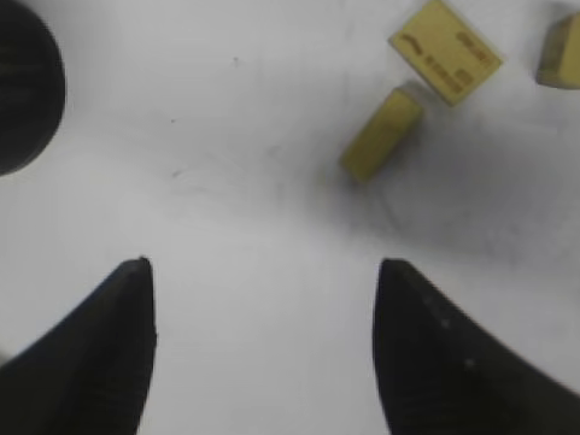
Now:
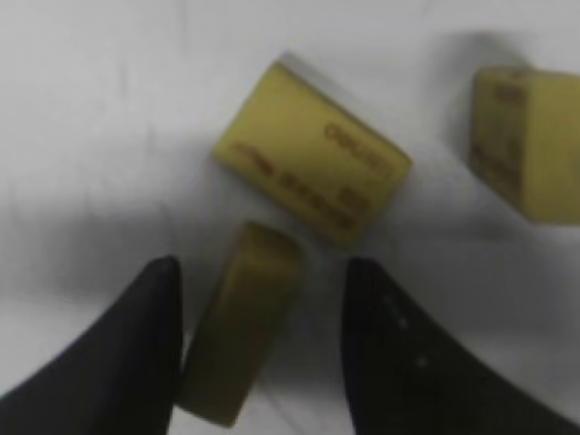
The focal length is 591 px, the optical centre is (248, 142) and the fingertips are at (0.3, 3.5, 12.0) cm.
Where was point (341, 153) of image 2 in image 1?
[463, 49]
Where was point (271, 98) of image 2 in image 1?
[429, 13]
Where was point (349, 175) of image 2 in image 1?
[465, 62]
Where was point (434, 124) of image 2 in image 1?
[520, 47]
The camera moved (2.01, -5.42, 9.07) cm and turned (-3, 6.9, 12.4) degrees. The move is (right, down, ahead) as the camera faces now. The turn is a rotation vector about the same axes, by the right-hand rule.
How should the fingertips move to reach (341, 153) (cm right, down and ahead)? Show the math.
Match in image 1: (463, 49)
Lens distortion: small
Without the rotation = (463, 49) rotated by (3, -6.9, -12.4) degrees = (361, -15)
Parallax in y = -15 - 153 = -168 px
Pixels from centre = -15 - 142 = -157 px
Depth = (focal length × move down - pixels from centre × move ahead) / parallax = (591 × (-5.42) - (-157) × 9.07) / (-168) = (-3203.22 - (-1423.99)) / (-168) = -1779.23 / (-168) = 10.6 cm
Right of the camera = (x - centre x) × depth / focal length = (341 - 248) × 10.6 / 591 = 1.7 cm
Down from the camera = (y - centre y) × depth / focal length = (153 - 142) × 10.6 / 591 = 0.2 cm
Offset = (right, down, depth) - fingertips = (1.7, 0.2, 10.6) - (0.3, 3.5, 12.0) = (1.4, -3.3, -1.4) cm
Is that point where the fingertips would close? no
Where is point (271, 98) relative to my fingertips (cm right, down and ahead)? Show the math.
Match in image 1: (429, 13)
Lens distortion: small
Without the rotation = (429, 13) rotated by (3, -6.9, -12.4) degrees = (322, -44)
Parallax in y = -44 - 98 = -142 px
Pixels from centre = -44 - 142 = -186 px
Depth = (focal length × move down - pixels from centre × move ahead) / parallax = (591 × (-5.42) - (-186) × 9.07) / (-142) = (-3203.22 - (-1687.02)) / (-142) = -1516.2 / (-142) = 10.7 cm
Right of the camera = (x - centre x) × depth / focal length = (271 - 248) × 10.7 / 591 = 0.4 cm
Down from the camera = (y - centre y) × depth / focal length = (98 - 142) × 10.7 / 591 = -0.8 cm
Offset = (right, down, depth) - fingertips = (0.4, -0.8, 10.7) - (0.3, 3.5, 12.0) = (0.1, -4.3, -1.3) cm
Is that point where the fingertips would close? no
